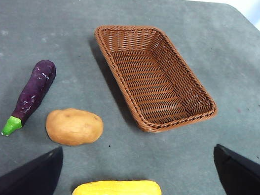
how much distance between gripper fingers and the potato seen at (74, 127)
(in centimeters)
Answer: The distance from the fingertips to the potato seen at (74, 127) is 24.4 cm.
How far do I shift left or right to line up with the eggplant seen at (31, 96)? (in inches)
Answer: The side-to-side move that centers the gripper on the eggplant seen at (31, 96) is 7.3 in to the left.
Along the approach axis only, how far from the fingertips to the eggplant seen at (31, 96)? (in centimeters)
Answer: Ignoring sideways offset, the eggplant seen at (31, 96) is ahead of the fingertips along the gripper's pointing direction by 25.2 cm.
